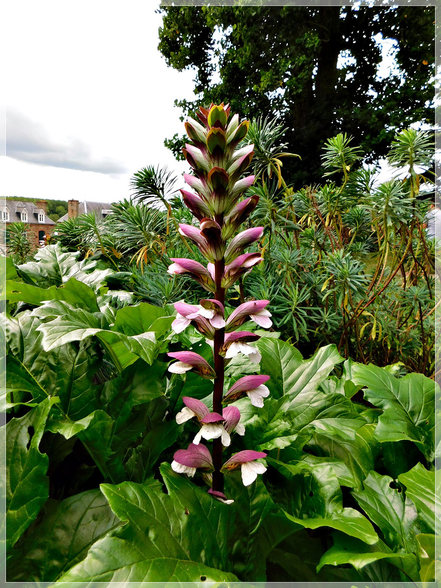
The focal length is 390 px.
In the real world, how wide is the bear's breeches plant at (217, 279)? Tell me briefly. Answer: I'd estimate 12 centimeters.
